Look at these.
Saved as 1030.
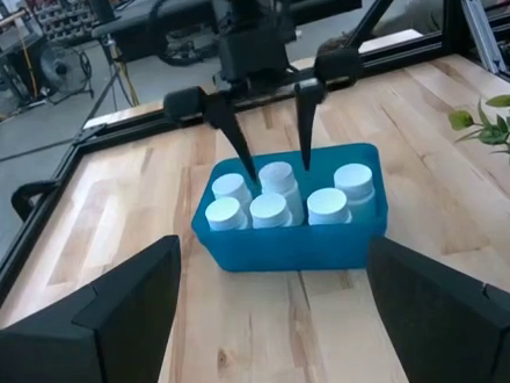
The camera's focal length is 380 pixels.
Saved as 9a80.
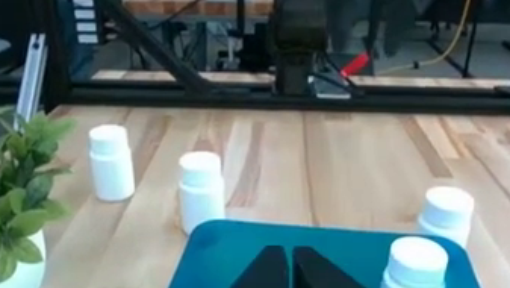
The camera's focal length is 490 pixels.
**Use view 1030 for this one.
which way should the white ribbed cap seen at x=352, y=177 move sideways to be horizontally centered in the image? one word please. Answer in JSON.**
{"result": "left"}

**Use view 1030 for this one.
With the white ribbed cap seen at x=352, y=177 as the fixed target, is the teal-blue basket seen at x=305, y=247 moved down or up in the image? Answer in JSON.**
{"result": "up"}

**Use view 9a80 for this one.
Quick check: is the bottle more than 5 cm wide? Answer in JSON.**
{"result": false}

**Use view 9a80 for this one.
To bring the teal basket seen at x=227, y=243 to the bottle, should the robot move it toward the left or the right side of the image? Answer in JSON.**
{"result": "left"}

